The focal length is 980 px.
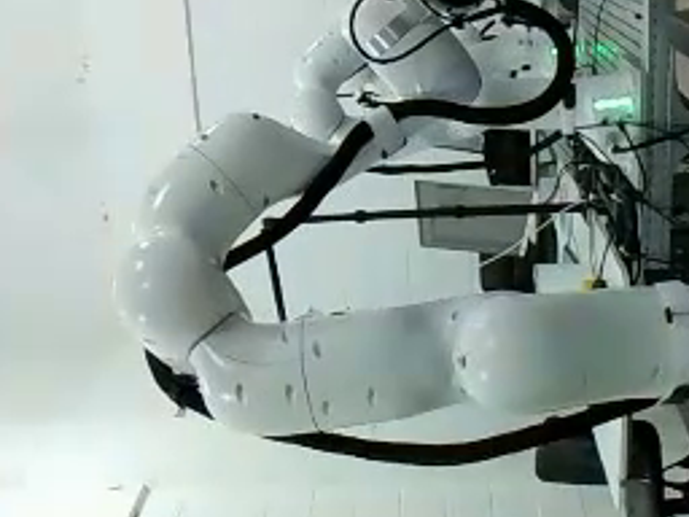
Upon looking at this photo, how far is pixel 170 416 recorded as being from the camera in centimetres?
480.1

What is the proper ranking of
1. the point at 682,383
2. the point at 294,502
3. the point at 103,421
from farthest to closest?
the point at 103,421
the point at 294,502
the point at 682,383

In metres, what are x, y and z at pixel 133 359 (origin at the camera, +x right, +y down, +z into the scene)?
(-1.212, 0.560, 5.415)

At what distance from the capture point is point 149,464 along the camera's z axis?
4.418m

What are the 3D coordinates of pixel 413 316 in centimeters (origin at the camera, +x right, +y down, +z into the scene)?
(6.4, 5.5, 91.4)

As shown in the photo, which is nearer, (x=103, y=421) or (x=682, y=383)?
(x=682, y=383)

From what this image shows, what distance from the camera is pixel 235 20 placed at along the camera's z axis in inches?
204.95

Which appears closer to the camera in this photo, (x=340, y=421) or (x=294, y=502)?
(x=340, y=421)

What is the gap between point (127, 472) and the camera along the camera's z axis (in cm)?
434.8

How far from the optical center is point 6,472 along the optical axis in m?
4.452

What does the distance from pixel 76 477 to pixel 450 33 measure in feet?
12.487

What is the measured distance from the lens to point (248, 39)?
523.3 cm

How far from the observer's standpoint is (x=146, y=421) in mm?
4788

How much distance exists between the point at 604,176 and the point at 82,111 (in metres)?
3.875

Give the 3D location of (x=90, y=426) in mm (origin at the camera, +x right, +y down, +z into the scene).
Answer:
(-1310, 835, 4778)

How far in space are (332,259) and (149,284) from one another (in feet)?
13.973

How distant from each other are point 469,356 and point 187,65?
4.679 m

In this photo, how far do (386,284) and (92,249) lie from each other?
178.1cm

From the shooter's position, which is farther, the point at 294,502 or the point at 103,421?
the point at 103,421

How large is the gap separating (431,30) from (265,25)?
4.376 m

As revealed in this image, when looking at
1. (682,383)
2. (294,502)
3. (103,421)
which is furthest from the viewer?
(103,421)

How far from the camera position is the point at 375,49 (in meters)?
0.997

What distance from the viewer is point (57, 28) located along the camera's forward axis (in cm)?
523.0
